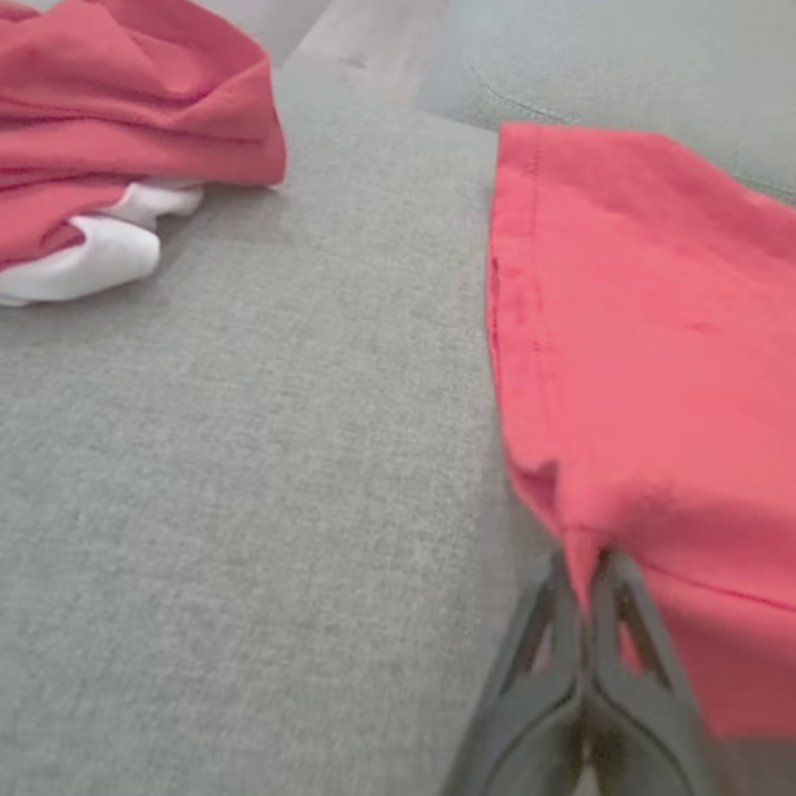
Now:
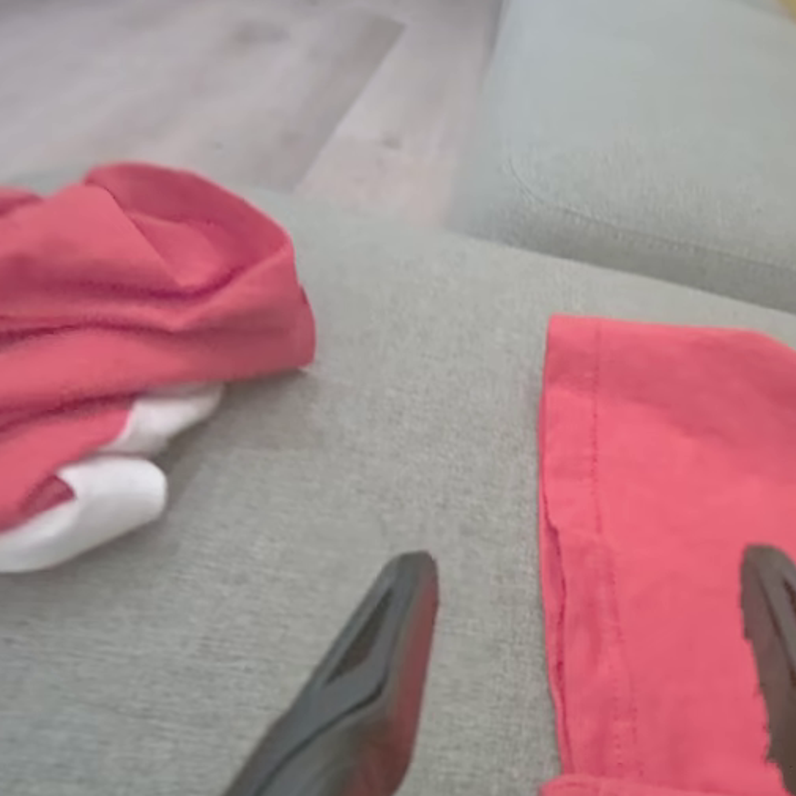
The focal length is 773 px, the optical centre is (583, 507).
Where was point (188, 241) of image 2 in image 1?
[176, 57]
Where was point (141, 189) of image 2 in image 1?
[134, 9]
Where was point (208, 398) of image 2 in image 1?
[192, 194]
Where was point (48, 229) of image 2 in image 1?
[54, 30]
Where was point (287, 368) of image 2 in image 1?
[260, 182]
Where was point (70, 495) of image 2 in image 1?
[80, 239]
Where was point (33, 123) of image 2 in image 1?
out of view
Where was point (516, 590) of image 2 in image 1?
[457, 357]
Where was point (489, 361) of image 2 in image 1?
[441, 198]
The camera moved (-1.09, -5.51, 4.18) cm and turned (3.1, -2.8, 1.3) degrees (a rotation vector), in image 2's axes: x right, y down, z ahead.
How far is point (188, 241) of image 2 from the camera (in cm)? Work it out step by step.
Same point in image 1: (176, 57)
Lens distortion: too large to triangulate
Depth ≈ 22.2 cm
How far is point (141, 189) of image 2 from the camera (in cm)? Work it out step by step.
Same point in image 1: (134, 9)
Lens distortion: too large to triangulate
Depth ≈ 22.0 cm
